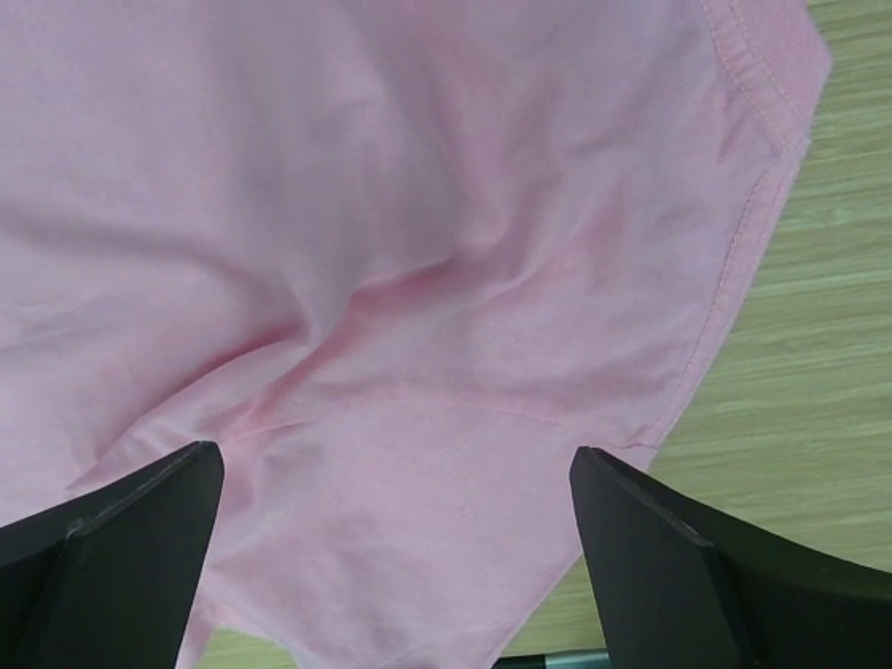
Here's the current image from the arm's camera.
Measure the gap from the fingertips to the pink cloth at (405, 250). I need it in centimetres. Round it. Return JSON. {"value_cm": 10}
